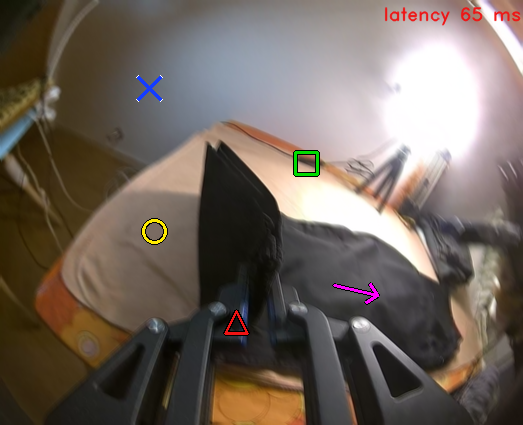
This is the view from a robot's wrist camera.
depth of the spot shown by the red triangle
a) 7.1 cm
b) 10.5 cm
a) 7.1 cm
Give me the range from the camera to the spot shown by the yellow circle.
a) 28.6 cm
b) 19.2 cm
b) 19.2 cm
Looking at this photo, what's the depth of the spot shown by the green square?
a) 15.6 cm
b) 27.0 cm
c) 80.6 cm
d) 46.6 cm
d) 46.6 cm
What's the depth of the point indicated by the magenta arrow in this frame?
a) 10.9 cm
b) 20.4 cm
b) 20.4 cm
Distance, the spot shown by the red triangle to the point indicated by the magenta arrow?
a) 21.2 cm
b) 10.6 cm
a) 21.2 cm
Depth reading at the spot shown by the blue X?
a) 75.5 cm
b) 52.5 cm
b) 52.5 cm
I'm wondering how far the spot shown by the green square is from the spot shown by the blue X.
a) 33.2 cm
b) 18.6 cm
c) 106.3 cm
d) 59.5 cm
d) 59.5 cm
